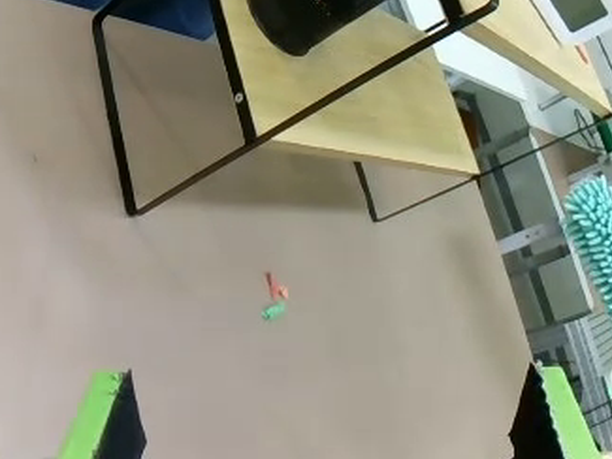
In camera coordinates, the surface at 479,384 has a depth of 101.1 cm.
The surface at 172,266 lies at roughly 63.6 cm from the camera.
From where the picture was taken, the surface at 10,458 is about 43.5 cm away.
